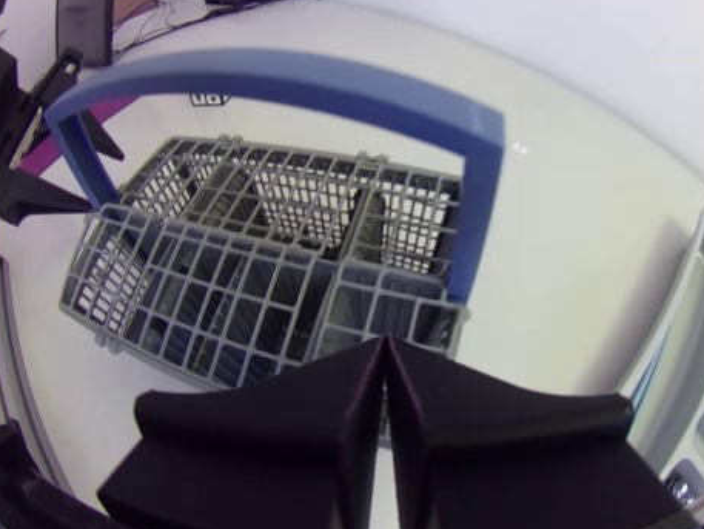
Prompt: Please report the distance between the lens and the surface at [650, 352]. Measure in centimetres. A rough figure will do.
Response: 20 cm or so.

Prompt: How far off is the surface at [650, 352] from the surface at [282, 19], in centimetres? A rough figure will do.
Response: Around 89 cm, point to point.

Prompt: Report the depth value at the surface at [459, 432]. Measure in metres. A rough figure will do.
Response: I'd say 0.04 m.

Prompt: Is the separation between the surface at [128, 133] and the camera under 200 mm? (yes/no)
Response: no

